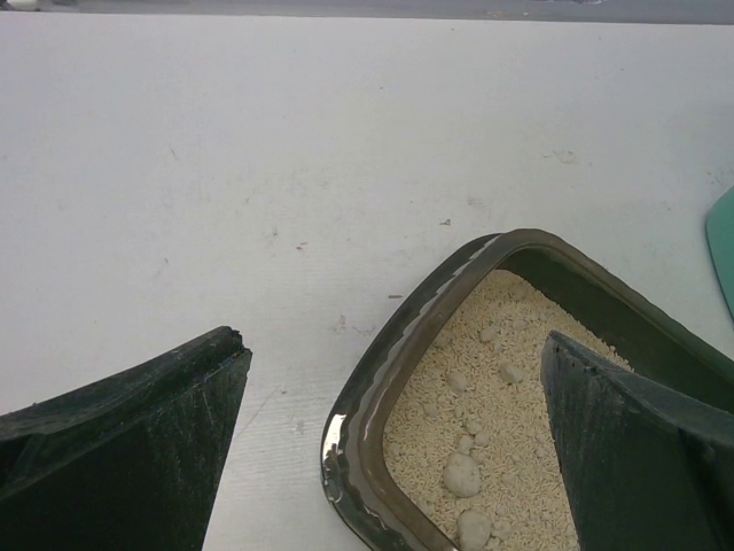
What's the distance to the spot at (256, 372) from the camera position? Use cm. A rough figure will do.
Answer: About 41 cm from the camera.
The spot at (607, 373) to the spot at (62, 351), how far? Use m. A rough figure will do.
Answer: They're about 0.43 m apart.
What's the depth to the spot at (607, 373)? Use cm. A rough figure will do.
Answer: Looks like 10 cm.
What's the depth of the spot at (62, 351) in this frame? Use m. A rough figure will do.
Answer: Around 0.41 m.
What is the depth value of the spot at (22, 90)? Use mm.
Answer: It's roughly 519 mm from the lens.
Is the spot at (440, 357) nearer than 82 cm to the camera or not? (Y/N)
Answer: Y.
